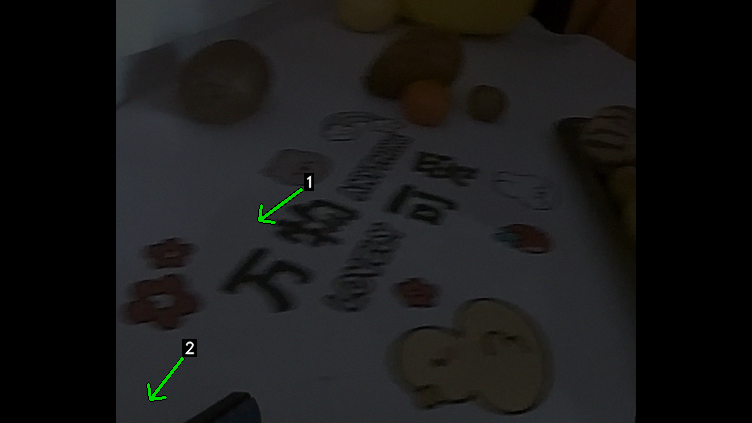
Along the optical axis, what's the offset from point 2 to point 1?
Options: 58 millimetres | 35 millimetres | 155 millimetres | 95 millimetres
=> 95 millimetres
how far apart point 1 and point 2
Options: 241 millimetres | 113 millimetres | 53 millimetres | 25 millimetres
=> 113 millimetres
